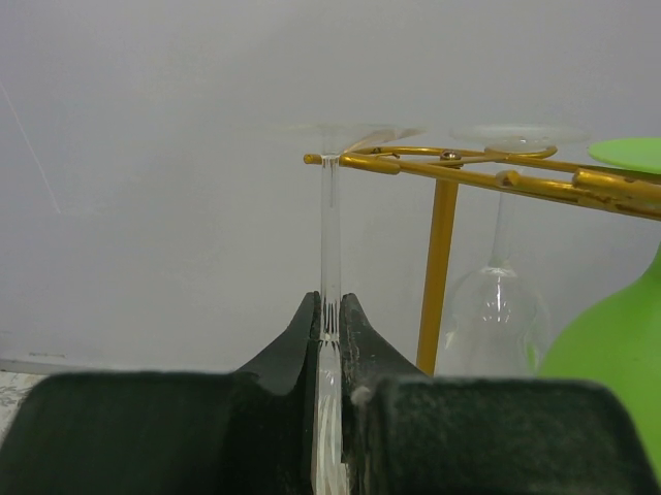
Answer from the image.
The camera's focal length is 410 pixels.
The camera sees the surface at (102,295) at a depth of 53.7 centimeters.
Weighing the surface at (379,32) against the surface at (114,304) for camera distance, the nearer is the surface at (379,32).
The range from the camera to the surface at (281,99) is 39.4 centimeters.
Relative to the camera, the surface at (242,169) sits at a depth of 43.1 centimeters.
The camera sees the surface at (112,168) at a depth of 45.7 centimeters.
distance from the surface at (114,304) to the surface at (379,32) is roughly 46.6 centimeters
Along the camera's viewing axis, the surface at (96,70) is 41.3 centimeters out.
